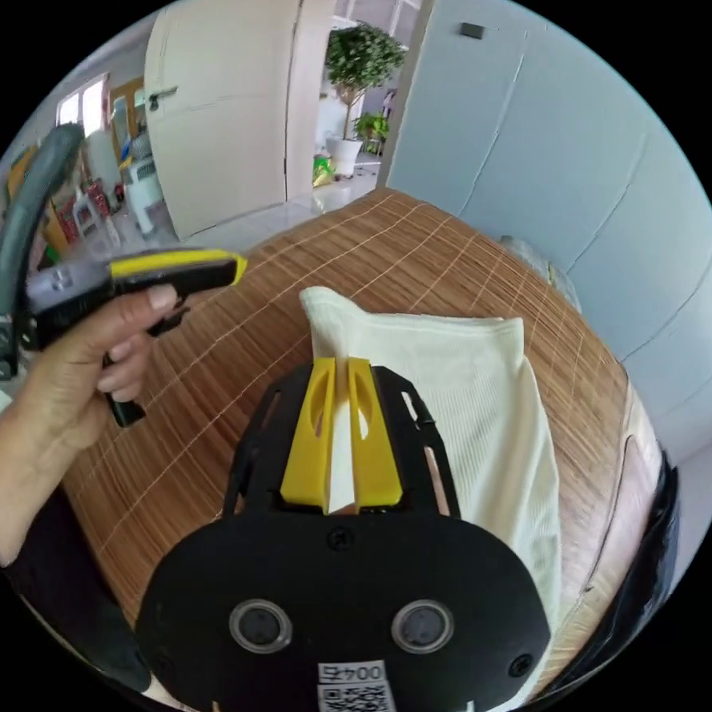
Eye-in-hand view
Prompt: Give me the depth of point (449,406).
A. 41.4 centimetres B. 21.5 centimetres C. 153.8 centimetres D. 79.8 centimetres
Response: B

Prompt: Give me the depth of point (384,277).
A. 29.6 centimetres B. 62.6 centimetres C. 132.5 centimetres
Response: A

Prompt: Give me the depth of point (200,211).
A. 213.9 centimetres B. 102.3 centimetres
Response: B

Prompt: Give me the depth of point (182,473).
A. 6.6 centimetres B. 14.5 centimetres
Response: B

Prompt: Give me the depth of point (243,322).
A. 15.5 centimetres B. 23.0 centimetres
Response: B

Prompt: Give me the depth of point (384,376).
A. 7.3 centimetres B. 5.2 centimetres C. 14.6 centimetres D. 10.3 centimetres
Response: D

